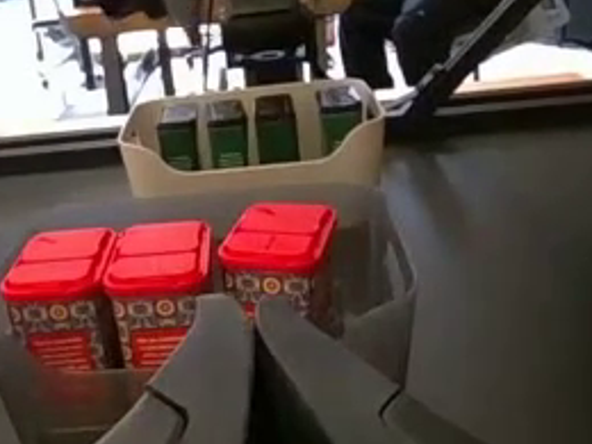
**Question:** So how far away from us is point x=76, y=347 in this picture?
[a] 70.9 centimetres
[b] 16.4 centimetres
[c] 147.2 centimetres
[d] 34.1 centimetres
**Answer:** [d] 34.1 centimetres

**Question:** Farther one, point x=354, y=410 or point x=581, y=135?
[a] point x=581, y=135
[b] point x=354, y=410
**Answer:** [a] point x=581, y=135

**Question:** Camera-to-point x=467, y=128 range?
[a] 82.8 centimetres
[b] 50.7 centimetres
**Answer:** [a] 82.8 centimetres

**Question:** Tell me how far into the scene point x=201, y=404 sits, measured from the camera.
[a] 3.7 centimetres
[b] 7.0 centimetres
**Answer:** [b] 7.0 centimetres

**Question:** Out of point x=278, y=99 and point x=105, y=354, which one is the farther away?
[a] point x=105, y=354
[b] point x=278, y=99
**Answer:** [b] point x=278, y=99

